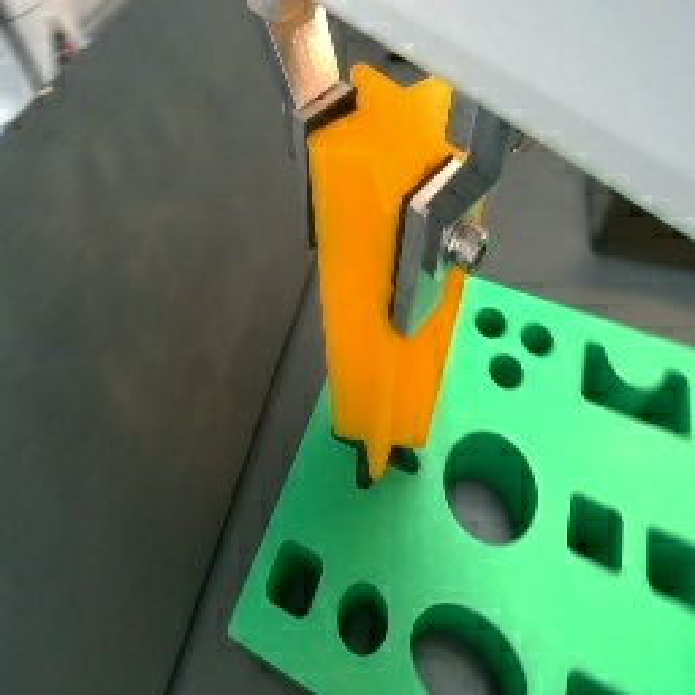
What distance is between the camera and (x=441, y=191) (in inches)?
4.60

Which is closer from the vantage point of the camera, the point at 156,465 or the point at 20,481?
the point at 20,481

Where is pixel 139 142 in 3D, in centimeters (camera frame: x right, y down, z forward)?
(-14.1, -11.0, 29.8)

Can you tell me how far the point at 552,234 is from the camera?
40.2cm

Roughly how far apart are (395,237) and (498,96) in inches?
2.05

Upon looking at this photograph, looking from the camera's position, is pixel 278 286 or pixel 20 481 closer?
pixel 20 481

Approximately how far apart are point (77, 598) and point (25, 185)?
7.00 inches

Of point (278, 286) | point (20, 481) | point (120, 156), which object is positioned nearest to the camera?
point (20, 481)

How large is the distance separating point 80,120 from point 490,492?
1.071ft

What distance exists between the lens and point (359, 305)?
0.15 meters

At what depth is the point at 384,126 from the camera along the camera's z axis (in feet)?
0.43

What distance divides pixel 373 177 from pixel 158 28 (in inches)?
11.52

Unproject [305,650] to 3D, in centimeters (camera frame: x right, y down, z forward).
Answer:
(-1.7, 11.3, 21.3)

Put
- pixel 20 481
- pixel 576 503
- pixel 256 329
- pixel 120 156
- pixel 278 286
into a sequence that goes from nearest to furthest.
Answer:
pixel 20 481, pixel 576 503, pixel 120 156, pixel 256 329, pixel 278 286

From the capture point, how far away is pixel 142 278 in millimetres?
282

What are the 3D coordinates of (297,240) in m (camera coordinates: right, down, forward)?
(-0.038, -0.075, 0.387)

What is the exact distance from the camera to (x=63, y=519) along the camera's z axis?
229 millimetres

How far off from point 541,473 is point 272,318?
0.21 metres

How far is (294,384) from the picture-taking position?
343mm

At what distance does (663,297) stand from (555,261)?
0.09m

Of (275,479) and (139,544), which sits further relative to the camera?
(275,479)

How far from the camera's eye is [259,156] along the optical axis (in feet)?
1.23

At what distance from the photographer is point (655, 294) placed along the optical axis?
361 mm
